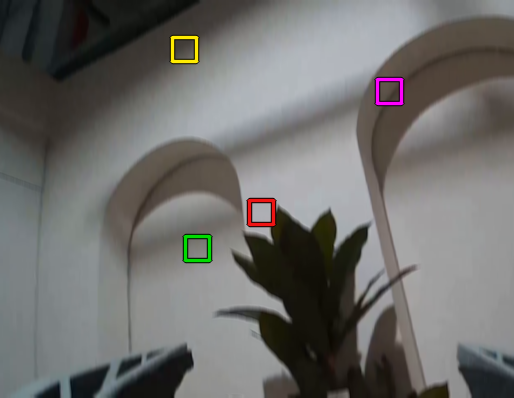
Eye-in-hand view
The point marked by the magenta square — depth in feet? 5.2
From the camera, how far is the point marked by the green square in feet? 6.2
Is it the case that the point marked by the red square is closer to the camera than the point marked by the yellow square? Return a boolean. True
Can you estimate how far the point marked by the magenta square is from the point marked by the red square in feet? 2.3
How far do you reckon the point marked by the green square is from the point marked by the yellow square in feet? 3.3
